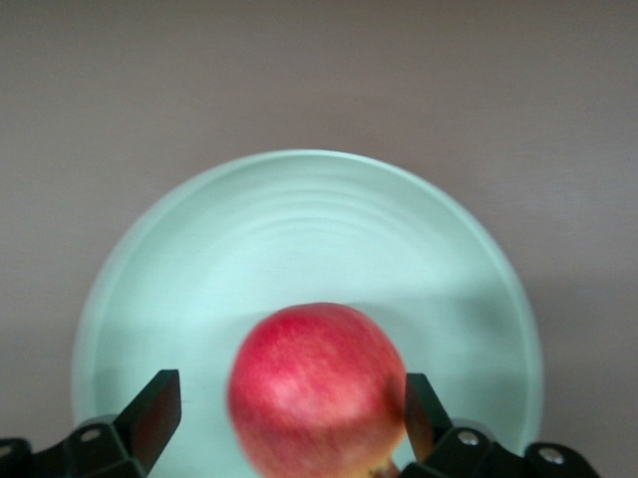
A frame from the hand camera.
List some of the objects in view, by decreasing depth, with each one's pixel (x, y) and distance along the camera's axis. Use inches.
1. light green plate: [240, 242], 8.5 in
2. red pomegranate: [317, 389], 5.6 in

